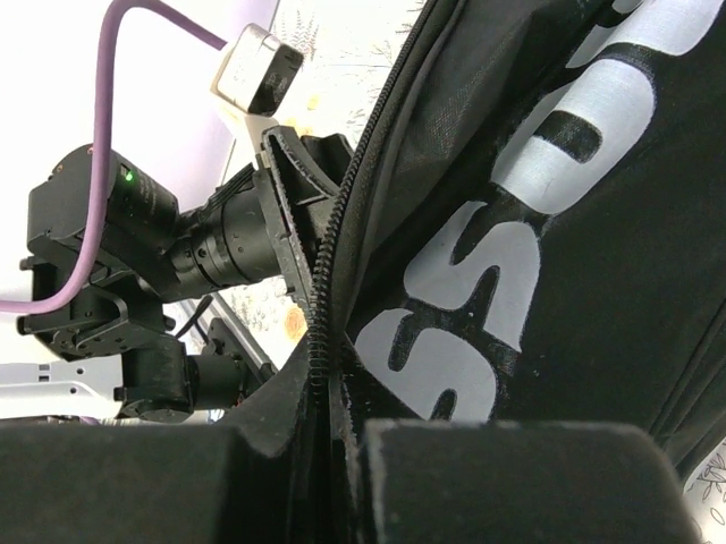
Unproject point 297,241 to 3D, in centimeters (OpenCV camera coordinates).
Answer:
(-3.1, -1.4, 22.7)

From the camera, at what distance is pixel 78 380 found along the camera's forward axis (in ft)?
1.419

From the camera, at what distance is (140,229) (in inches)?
10.45

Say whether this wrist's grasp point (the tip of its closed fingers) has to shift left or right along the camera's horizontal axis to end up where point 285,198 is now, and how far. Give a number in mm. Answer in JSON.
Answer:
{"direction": "left", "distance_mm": 26}

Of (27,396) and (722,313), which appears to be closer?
(722,313)

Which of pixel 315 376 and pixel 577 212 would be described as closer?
pixel 315 376

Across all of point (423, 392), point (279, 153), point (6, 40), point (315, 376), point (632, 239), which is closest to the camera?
point (315, 376)

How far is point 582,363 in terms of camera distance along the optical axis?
19.3 centimetres

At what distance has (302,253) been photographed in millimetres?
224

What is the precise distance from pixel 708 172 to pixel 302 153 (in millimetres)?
168

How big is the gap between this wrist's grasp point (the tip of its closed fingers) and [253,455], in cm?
11.0

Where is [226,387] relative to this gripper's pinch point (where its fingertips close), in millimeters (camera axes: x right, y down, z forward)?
(-141, 108, 387)

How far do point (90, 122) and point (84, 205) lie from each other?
0.488 meters

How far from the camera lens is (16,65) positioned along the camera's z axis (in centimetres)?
56.1

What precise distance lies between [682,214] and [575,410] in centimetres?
8.6

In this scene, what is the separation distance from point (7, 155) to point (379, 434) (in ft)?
2.436

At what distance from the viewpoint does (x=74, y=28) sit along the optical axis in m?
0.579

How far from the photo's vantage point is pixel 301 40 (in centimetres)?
56.8

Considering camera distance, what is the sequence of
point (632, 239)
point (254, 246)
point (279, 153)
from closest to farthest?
point (632, 239) < point (279, 153) < point (254, 246)

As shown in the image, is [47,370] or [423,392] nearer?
[423,392]

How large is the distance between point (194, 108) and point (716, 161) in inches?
26.35

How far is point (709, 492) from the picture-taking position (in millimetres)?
244

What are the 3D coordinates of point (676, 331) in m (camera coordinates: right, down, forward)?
(0.122, 0.023, 0.198)

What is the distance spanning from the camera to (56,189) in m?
0.250

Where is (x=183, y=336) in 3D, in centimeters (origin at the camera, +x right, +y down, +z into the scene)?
(-26.2, 9.3, 69.6)

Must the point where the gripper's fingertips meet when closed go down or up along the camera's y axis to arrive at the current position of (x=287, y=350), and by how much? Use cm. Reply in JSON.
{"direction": "down", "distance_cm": 6.4}
